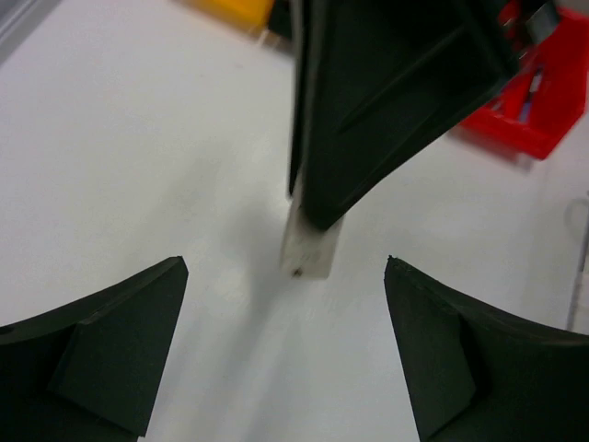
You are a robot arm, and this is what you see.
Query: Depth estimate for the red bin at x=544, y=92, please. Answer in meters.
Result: Roughly 0.476 m from the viewpoint.
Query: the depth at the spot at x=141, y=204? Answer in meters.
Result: Roughly 0.372 m from the viewpoint.
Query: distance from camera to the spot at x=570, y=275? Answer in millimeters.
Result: The depth is 429 mm.
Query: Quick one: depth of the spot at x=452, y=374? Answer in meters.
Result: 0.085 m from the camera.
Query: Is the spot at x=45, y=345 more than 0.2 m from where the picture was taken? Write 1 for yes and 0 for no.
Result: 0
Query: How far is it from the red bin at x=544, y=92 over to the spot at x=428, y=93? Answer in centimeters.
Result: Somewhere around 47.3 cm.
